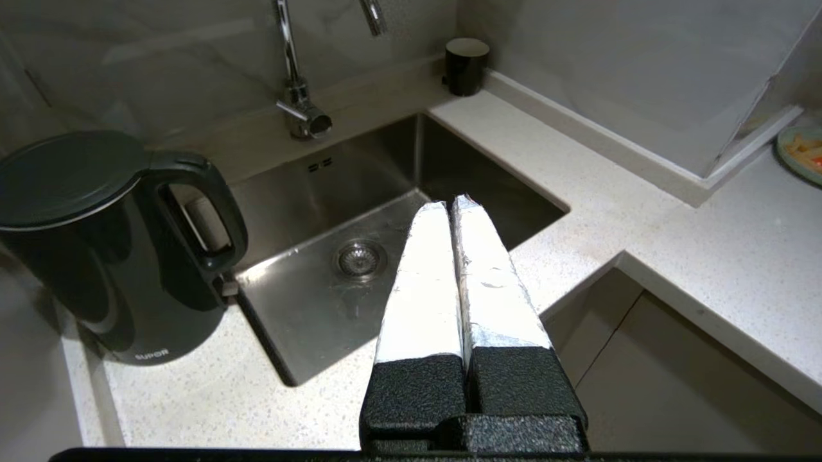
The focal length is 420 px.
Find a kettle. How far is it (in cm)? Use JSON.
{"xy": [109, 251], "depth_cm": 36.6}
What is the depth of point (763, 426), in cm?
58.8
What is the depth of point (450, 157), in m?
0.885
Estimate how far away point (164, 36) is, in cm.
61.8
